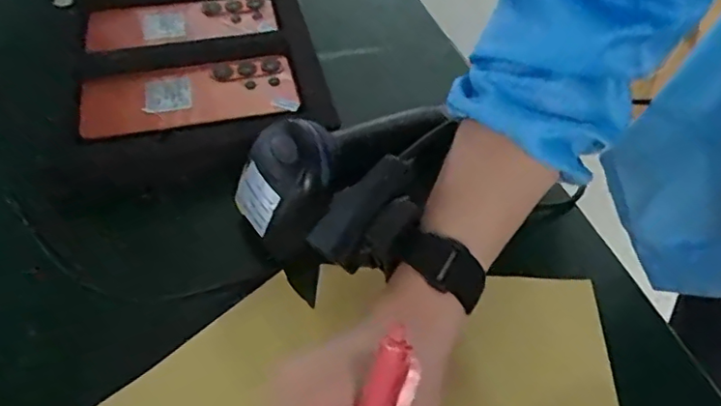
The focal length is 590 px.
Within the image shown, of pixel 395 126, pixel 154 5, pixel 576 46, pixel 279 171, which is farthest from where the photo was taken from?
pixel 154 5

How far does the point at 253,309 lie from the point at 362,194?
0.107m

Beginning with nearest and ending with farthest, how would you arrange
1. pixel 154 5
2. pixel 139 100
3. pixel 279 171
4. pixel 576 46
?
1. pixel 576 46
2. pixel 279 171
3. pixel 139 100
4. pixel 154 5

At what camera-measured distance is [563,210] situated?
443mm

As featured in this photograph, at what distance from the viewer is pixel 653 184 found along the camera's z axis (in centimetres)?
51.8

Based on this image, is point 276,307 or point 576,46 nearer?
point 576,46

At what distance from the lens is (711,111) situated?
0.464m

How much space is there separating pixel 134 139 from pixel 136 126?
0.072 feet

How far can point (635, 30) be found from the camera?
1.032ft

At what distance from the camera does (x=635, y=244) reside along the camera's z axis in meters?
0.549

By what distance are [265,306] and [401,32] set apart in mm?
347

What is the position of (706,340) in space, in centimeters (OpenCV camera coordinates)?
(33.5, 13.3, 57.4)

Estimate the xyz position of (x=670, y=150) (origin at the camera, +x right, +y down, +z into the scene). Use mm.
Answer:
(259, -44, 497)

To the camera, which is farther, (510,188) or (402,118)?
(402,118)

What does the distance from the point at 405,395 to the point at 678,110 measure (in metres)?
0.366

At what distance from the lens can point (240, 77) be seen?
506 millimetres

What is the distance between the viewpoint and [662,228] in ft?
1.705

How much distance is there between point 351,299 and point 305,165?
89 mm

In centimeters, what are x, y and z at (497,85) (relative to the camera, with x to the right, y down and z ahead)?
(7.7, -6.6, 33.4)

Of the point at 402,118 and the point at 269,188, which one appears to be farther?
the point at 402,118

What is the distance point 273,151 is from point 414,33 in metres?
0.300

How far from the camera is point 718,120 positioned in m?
0.460

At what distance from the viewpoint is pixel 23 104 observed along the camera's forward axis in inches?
16.79
